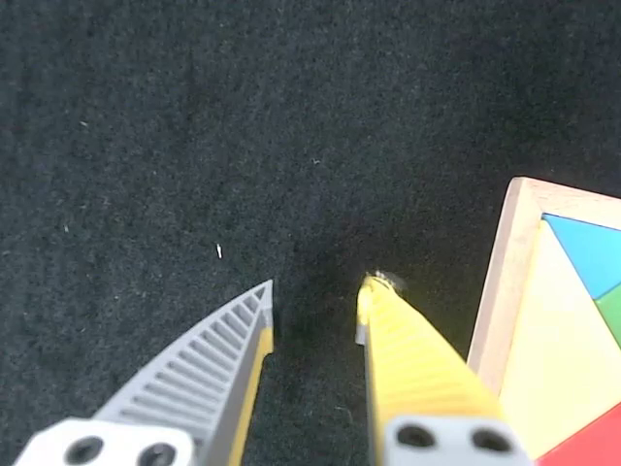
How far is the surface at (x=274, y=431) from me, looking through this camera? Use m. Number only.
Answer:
0.147
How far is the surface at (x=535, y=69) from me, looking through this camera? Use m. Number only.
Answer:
0.146
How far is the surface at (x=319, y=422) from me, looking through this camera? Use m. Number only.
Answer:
0.147
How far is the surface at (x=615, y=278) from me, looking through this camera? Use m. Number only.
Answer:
0.146
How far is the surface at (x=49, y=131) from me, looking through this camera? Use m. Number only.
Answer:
0.138
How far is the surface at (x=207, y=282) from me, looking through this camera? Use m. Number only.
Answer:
0.143
